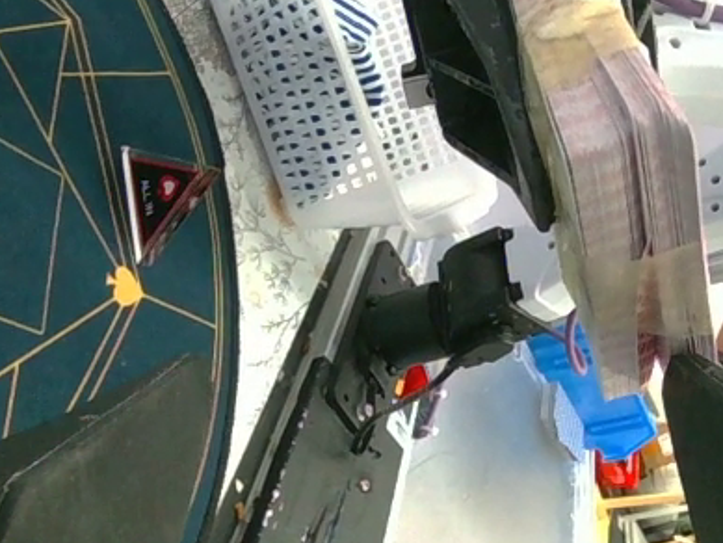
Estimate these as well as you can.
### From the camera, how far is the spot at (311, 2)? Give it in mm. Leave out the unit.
549

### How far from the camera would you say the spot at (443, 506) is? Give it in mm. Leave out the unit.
696

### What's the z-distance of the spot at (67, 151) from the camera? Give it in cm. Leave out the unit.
44

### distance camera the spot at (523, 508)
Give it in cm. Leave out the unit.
85

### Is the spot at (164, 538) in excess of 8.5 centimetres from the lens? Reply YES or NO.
YES

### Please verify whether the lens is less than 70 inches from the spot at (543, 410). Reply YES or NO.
YES

